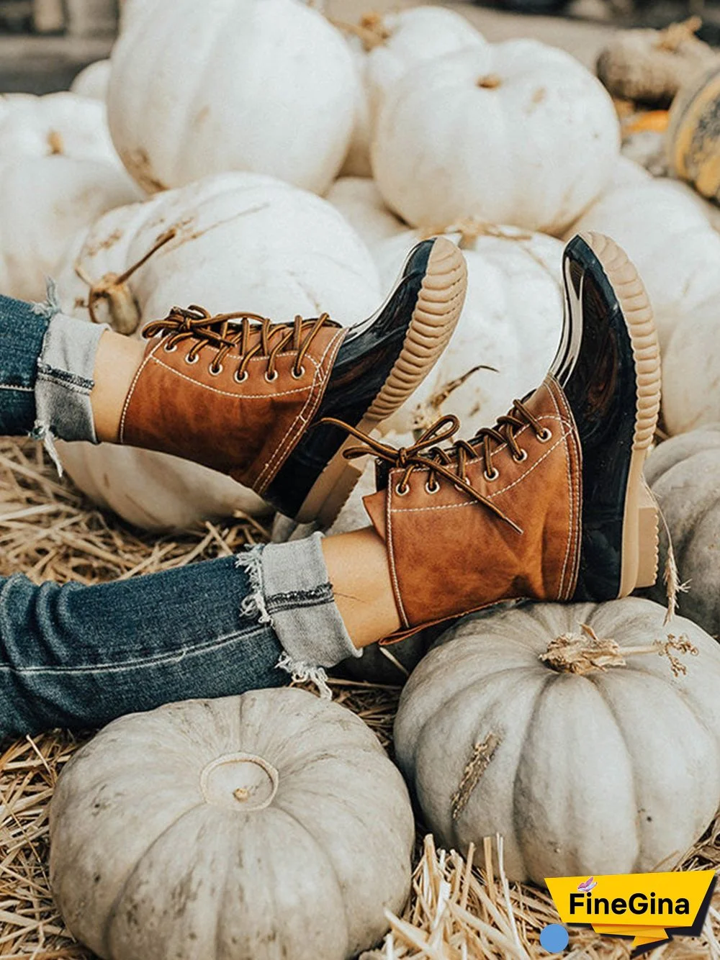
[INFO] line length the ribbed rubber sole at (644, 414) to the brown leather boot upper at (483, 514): 0.14 m
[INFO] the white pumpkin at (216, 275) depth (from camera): 1.49 m
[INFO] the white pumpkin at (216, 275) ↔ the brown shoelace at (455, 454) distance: 0.35 m
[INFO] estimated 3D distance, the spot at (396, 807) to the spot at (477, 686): 0.11 m
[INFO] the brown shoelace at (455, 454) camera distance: 1.25 m
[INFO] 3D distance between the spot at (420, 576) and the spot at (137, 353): 0.30 m
